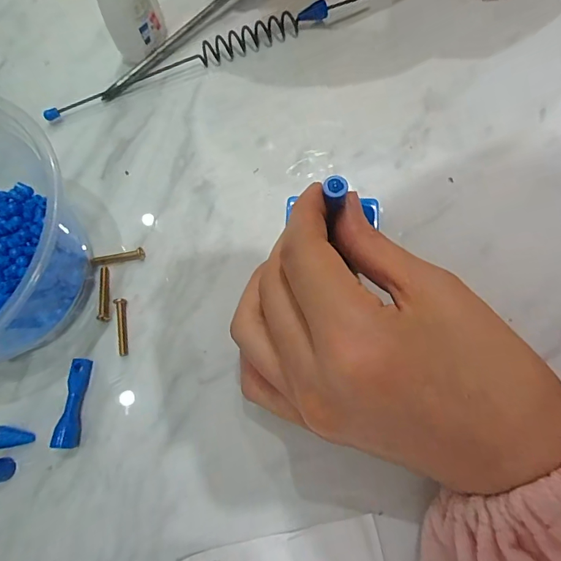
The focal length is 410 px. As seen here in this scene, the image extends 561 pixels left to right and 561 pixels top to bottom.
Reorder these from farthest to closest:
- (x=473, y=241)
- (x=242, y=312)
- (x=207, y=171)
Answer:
(x=207, y=171), (x=473, y=241), (x=242, y=312)

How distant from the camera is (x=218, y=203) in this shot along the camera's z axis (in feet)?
0.682

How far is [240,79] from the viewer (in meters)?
0.230

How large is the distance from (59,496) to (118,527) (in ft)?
0.094

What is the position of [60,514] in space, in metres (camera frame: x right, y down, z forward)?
(-0.091, 0.097, 0.168)

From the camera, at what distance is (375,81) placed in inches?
8.80

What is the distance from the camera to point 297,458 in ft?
0.557

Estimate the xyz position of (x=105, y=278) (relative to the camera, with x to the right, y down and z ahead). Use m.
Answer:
(-0.085, -0.001, 0.197)

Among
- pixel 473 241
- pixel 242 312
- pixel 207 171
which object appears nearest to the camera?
pixel 242 312

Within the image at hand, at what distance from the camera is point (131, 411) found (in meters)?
0.180

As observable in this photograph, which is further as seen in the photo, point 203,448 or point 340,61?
point 340,61

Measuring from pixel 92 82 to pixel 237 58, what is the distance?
0.085 meters

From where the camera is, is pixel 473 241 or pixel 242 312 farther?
pixel 473 241

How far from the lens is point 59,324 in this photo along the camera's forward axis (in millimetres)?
193

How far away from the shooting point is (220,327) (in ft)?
0.616

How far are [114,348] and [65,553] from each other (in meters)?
0.083

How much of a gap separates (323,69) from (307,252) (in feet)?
0.481

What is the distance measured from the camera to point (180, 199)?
0.210m

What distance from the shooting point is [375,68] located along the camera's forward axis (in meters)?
0.227

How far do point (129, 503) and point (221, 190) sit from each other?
0.148 m

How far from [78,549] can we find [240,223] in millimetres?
156

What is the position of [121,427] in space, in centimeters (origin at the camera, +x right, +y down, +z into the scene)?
(-7.0, 6.4, 17.8)

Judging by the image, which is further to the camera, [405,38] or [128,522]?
[405,38]
